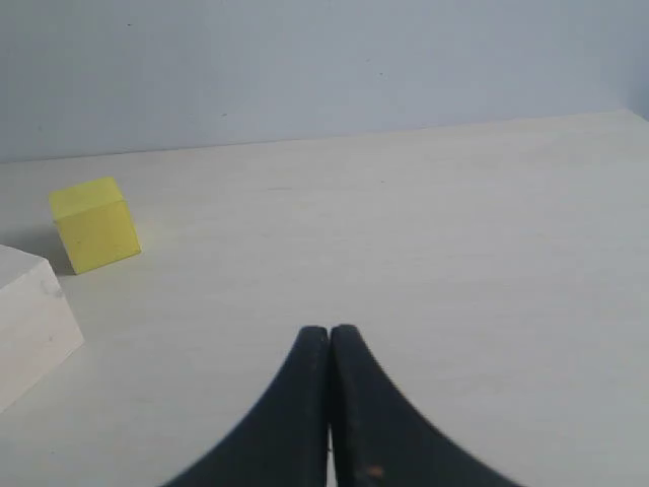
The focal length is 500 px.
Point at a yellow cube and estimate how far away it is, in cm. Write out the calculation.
Pixel: (95, 224)
Edge pixels: (80, 184), (108, 263)
Size in pixels = √((108 - 80)² + (263 - 184)²) = 84 px
True size ≈ 8.0 cm
Distance from the camera = focal length · true size / size in pixels = 500 · 8.0 / 84 = 47.6 cm
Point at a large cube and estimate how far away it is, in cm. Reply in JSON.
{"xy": [30, 319], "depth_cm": 34.6}
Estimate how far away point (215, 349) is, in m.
0.37
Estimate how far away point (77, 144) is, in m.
0.69
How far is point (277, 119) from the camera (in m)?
0.68
